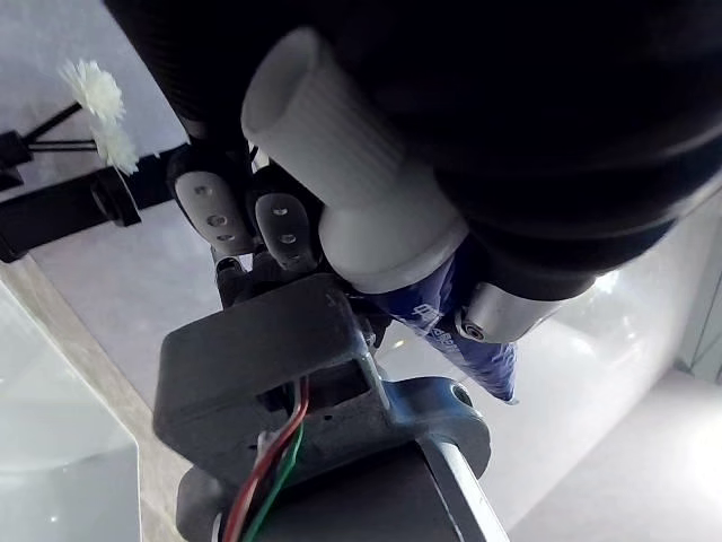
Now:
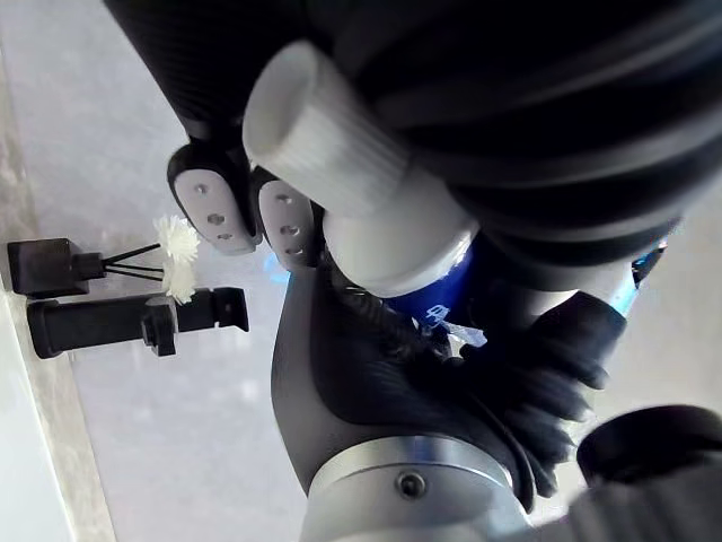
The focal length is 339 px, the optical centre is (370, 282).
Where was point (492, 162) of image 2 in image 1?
on the gripper
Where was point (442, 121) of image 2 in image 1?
on the gripper
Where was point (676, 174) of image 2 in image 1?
on the gripper
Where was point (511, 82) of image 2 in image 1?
on the gripper
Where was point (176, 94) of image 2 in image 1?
on the gripper
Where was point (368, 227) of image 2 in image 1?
moved
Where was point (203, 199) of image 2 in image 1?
on the gripper
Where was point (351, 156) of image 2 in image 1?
moved
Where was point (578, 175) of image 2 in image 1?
on the gripper
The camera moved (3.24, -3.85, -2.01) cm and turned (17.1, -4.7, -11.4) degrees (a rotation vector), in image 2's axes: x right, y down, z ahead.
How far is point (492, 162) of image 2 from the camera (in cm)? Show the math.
Match in image 1: it moves with the camera, so can't triangulate
Depth by eye ≈ 3.7 cm
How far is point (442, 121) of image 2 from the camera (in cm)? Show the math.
Match in image 1: it moves with the camera, so can't triangulate
Depth by eye ≈ 3.9 cm
